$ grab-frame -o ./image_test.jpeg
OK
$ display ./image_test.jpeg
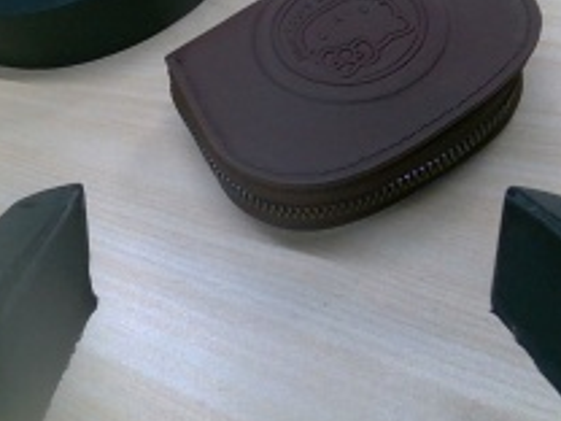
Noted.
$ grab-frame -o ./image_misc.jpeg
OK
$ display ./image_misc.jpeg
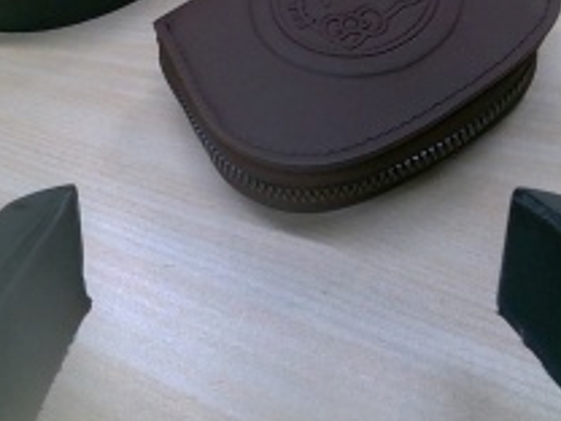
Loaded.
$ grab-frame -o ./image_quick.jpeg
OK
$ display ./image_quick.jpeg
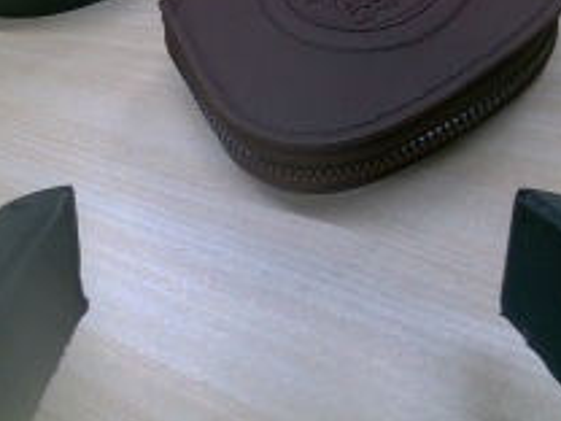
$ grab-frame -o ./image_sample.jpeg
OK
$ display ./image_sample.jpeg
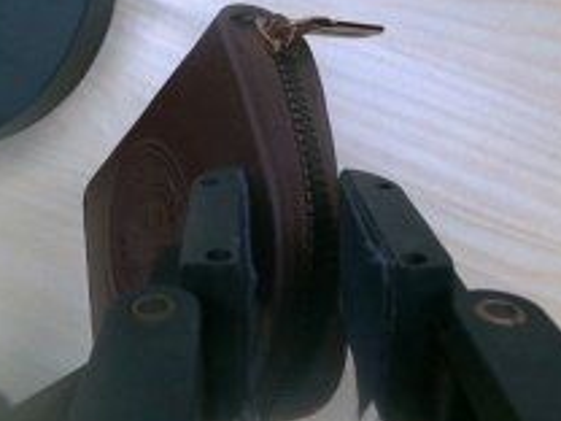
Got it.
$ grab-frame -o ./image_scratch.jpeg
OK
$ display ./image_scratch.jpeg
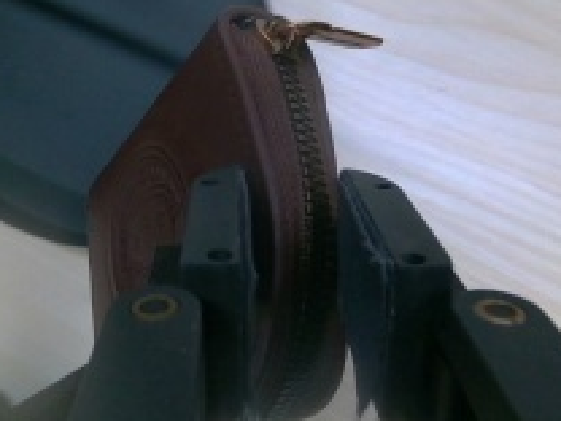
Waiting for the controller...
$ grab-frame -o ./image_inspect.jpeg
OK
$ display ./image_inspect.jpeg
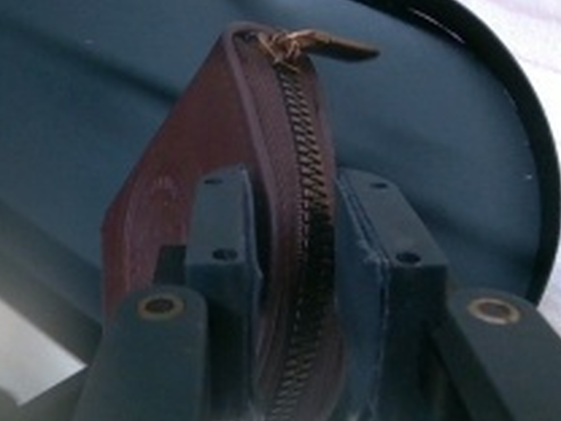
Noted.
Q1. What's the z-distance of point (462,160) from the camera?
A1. 184 mm

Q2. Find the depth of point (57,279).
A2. 227 mm

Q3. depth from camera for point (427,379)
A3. 80 mm

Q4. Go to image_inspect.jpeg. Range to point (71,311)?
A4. 224 mm

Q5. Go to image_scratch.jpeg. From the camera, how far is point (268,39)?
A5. 124 mm

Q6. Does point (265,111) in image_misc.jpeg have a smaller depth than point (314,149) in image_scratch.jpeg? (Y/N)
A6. N

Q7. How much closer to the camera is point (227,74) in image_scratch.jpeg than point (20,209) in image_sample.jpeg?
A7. 123 mm

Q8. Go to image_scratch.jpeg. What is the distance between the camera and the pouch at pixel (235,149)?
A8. 119 mm

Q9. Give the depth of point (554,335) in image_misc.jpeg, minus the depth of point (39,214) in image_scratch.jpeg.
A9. -176 mm

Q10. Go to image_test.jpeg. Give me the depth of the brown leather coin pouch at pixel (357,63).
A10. 175 mm

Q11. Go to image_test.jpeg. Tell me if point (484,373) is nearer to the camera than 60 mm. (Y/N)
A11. N

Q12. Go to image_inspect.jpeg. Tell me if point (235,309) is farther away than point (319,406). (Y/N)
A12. N

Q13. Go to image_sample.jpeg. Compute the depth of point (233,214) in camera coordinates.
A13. 90 mm

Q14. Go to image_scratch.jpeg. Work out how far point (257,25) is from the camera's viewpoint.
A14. 128 mm

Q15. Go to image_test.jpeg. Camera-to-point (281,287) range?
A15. 170 mm

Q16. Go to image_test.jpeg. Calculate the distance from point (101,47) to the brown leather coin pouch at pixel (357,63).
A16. 118 mm

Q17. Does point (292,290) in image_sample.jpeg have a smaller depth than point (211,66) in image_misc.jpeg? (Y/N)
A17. Y

